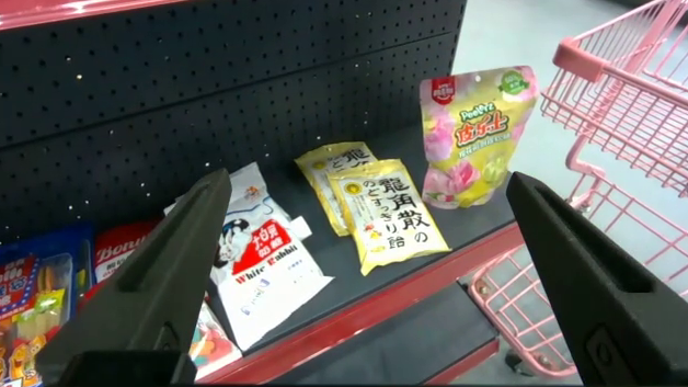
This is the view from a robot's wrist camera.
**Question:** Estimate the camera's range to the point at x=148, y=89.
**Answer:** Approx. 465 mm

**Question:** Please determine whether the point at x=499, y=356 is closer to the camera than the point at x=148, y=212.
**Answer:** No

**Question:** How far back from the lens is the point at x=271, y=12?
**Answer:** Approx. 480 mm

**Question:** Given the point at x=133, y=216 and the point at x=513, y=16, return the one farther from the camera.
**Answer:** The point at x=513, y=16

